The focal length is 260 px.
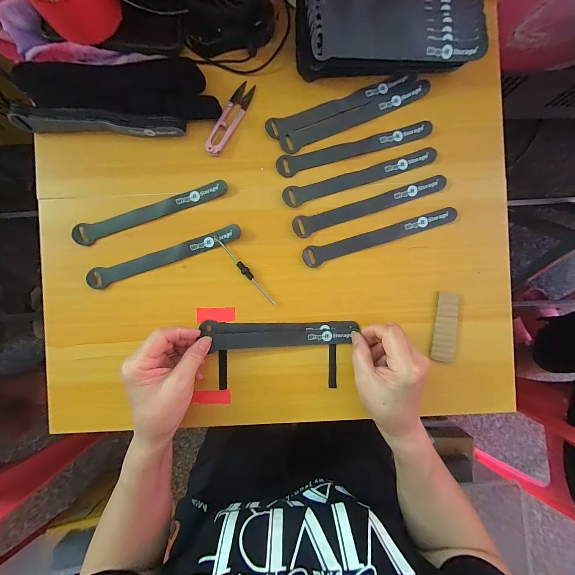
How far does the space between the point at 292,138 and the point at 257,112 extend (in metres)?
0.055

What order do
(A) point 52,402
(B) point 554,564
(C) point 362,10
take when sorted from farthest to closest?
1. (B) point 554,564
2. (A) point 52,402
3. (C) point 362,10

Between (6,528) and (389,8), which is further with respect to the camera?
(6,528)

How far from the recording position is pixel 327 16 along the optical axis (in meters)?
0.273

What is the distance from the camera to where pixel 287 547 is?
9.75 inches

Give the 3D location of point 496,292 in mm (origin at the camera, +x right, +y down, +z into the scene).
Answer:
(266, 6, 327)

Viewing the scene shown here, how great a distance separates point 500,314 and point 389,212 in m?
0.194

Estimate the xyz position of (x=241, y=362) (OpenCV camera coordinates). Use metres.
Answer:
(-0.059, 0.096, 0.330)

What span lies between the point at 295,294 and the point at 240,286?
2.75 inches

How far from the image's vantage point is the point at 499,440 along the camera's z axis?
918 mm

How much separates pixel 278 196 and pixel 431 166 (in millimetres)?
196

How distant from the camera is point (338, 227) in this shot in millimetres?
325

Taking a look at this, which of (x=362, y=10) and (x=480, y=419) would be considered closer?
(x=362, y=10)

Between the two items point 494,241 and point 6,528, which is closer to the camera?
point 494,241

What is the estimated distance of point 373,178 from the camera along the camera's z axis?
32.4 centimetres

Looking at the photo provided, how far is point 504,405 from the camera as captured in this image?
1.083 ft

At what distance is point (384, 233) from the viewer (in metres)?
0.325

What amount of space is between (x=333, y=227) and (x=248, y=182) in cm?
12.2

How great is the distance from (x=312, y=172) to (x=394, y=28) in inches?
6.65

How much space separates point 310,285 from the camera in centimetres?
32.0

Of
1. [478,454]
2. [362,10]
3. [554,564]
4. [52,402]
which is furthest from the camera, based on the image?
[554,564]

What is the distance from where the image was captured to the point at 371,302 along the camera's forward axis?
32.8 cm

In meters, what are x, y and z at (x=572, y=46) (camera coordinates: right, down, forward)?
(0.501, -0.424, 0.452)
